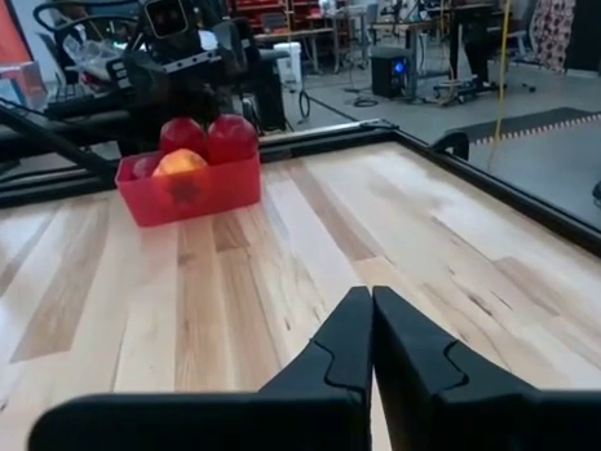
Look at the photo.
Input: Can I get the width of the red tomato at (231, 133)?
A. 20.1 centimetres
B. 11.4 centimetres
C. 35.3 centimetres
D. 6.5 centimetres
Output: D.
Input: What's the camera's distance to the red tomato at (231, 133)?
A. 98.7 centimetres
B. 54.1 centimetres
Output: B.
